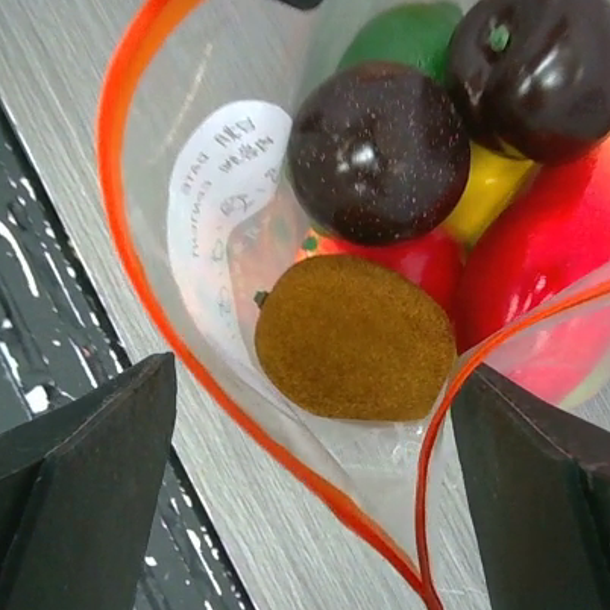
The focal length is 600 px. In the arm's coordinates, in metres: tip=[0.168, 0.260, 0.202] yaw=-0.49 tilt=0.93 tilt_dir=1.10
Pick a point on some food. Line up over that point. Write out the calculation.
Food: at (542, 72)
Going straight down, the gripper lands at: (317, 357)
Offset right in the picture: about 0.074 m
Offset up in the picture: about 0.091 m
Picture right, in the arm's axes = (cos(yaw), sin(yaw)) = (cos(-0.49), sin(-0.49)) = (0.882, -0.471)
Picture up, in the arm's axes = (-sin(yaw), cos(yaw)) = (0.471, 0.882)
Move = offset right * picture right + offset up * picture up = 0.074 * (0.882, -0.471) + 0.091 * (0.471, 0.882) = (0.108, 0.045) m
New position = tip + move = (0.168, 0.260) + (0.108, 0.045) = (0.276, 0.305) m
Distance to move = sqrt(0.108^2 + 0.045^2) = 0.117 m
Lined up to begin with (within 0.02 m)? 0.117 >= 0.02, so no
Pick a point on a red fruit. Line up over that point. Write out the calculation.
Red fruit: at (586, 208)
Going straight down, the gripper lands at: (317, 357)
Offset right in the picture: about 0.098 m
Offset up in the picture: about 0.052 m
Picture right, in the arm's axes = (cos(yaw), sin(yaw)) = (cos(-0.49), sin(-0.49)) = (0.882, -0.471)
Picture up, in the arm's axes = (-sin(yaw), cos(yaw)) = (0.471, 0.882)
Move = offset right * picture right + offset up * picture up = 0.098 * (0.882, -0.471) + 0.052 * (0.471, 0.882) = (0.111, 0.000) m
New position = tip + move = (0.168, 0.260) + (0.111, 0.000) = (0.279, 0.260) m
Distance to move = sqrt(0.111^2 + 0.000^2) = 0.111 m
Lined up to begin with (within 0.02 m)? 0.111 >= 0.02, so no
